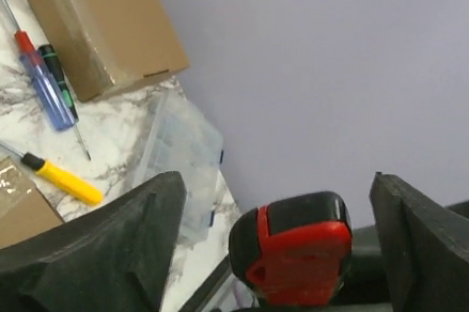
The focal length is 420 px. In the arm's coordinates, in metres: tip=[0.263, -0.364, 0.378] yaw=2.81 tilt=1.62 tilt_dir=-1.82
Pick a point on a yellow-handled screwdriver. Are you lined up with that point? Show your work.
Yellow-handled screwdriver: at (44, 168)
Where the gripper would land, going straight down: left of the picture
Offset right in the picture ≈ 0.058 m
Offset up in the picture ≈ 0.196 m
Picture right, in the arm's axes = (cos(yaw), sin(yaw)) = (cos(2.81), sin(2.81)) = (-0.946, 0.326)
Picture up, in the arm's axes = (-sin(yaw), cos(yaw)) = (-0.326, -0.946)
Move = offset right × picture right + offset up × picture up = 0.058 × (-0.946, 0.326) + 0.196 × (-0.326, -0.946) = (-0.119, -0.167) m
New position = tip + move = (0.263, -0.364) + (-0.119, -0.167) = (0.144, -0.531) m
Distance to move = √((-0.119)² + (-0.167)²) = 0.205 m
Lined up (within 0.02 m)? 0.205 ≥ 0.02, so no
